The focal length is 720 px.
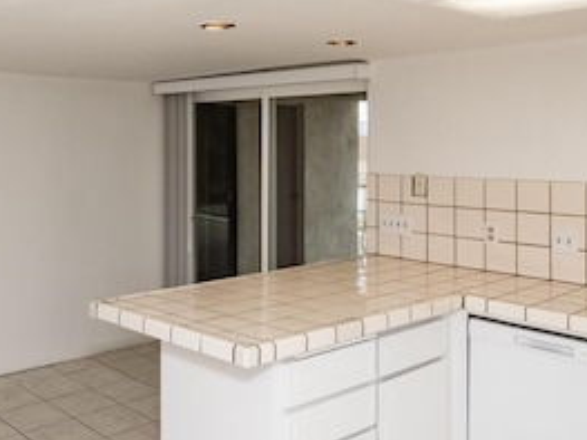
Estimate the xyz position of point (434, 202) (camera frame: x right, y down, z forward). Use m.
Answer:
(0.67, -0.08, 3.85)

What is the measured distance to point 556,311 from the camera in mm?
2818

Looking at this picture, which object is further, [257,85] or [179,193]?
[179,193]

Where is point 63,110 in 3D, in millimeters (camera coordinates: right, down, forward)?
(-1576, -754, 4791)

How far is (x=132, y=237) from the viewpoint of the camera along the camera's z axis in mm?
5333

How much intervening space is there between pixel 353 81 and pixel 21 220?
227 centimetres

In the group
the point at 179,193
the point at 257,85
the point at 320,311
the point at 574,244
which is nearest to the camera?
the point at 320,311

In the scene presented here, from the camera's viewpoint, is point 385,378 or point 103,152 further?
point 103,152

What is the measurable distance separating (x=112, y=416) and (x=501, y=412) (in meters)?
2.07

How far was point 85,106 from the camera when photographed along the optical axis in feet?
16.2

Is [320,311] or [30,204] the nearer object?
[320,311]

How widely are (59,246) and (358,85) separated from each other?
7.39 ft

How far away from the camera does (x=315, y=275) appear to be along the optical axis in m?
3.39

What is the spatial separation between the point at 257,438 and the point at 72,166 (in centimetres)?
311

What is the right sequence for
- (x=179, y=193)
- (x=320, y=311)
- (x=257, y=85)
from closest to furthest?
(x=320, y=311) < (x=257, y=85) < (x=179, y=193)

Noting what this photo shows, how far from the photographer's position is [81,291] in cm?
499

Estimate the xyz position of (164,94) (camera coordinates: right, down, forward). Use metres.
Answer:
(-0.99, -0.95, 5.43)

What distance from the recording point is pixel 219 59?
3993 mm

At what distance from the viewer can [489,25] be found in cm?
305

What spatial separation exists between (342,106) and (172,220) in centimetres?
171

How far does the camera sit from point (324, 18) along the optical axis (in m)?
2.85

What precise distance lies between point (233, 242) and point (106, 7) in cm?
295

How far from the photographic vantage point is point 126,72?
4.58m
